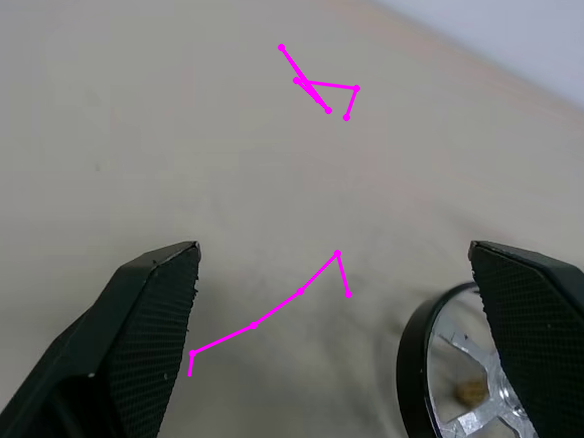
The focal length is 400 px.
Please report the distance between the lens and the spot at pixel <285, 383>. About 140 mm
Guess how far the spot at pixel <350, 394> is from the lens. About 147 mm
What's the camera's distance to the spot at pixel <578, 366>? About 61 mm
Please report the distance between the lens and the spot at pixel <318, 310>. About 167 mm
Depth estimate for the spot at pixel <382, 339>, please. About 167 mm
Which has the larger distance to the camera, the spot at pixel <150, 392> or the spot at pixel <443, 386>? The spot at pixel <443, 386>
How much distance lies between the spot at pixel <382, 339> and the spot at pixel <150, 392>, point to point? About 117 mm
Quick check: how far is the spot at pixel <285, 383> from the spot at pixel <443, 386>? About 69 mm
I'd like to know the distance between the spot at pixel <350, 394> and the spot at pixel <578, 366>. About 99 mm
